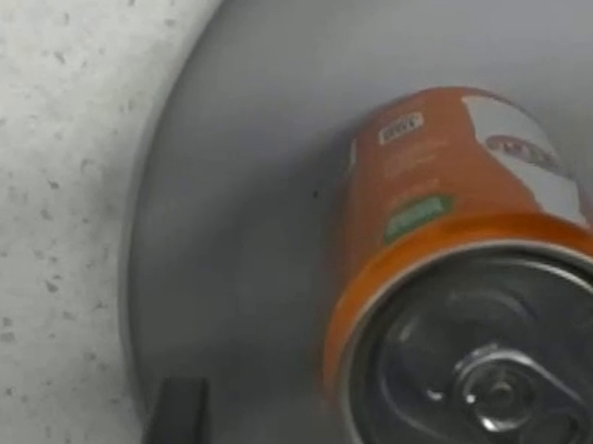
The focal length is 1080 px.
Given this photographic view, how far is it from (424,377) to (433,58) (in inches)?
4.23

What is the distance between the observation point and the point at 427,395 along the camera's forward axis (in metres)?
0.174

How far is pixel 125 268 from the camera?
0.263 meters

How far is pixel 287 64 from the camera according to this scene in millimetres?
257

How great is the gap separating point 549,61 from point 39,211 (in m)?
0.131

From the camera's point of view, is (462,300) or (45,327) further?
(45,327)

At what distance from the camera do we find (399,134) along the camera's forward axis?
0.754ft

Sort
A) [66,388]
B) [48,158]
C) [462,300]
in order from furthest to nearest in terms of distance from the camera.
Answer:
1. [66,388]
2. [48,158]
3. [462,300]

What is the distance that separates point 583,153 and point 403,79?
48mm

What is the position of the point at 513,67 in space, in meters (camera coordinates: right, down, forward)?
(0.051, -0.036, 0.260)

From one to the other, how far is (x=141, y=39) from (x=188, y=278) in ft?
0.196

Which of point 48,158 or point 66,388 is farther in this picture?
point 66,388

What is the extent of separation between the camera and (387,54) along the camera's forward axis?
25.9 centimetres

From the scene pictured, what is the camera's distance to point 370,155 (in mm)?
231

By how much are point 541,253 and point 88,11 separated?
13.8cm

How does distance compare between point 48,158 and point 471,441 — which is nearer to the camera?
point 471,441

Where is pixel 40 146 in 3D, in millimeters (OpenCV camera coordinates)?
(-63, -18, 270)

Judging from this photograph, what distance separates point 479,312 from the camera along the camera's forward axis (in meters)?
0.169

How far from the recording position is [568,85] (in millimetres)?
261

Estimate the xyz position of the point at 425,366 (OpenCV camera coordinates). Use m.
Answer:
(0.021, 0.023, 0.172)

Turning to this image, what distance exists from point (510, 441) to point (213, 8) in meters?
0.118

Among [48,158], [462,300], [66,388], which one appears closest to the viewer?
[462,300]

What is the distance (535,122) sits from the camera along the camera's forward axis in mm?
264
